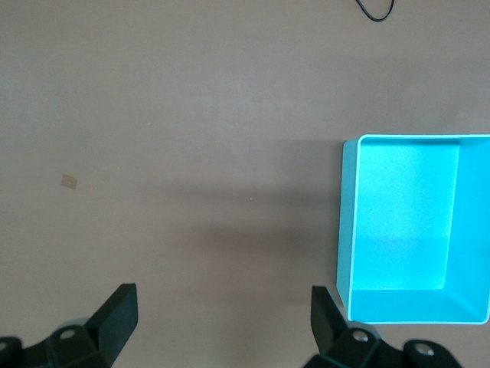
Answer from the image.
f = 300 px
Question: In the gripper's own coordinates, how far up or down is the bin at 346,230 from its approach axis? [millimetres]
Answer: 62 down

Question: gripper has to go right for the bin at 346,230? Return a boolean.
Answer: True

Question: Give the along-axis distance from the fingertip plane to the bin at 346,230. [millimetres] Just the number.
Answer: 355

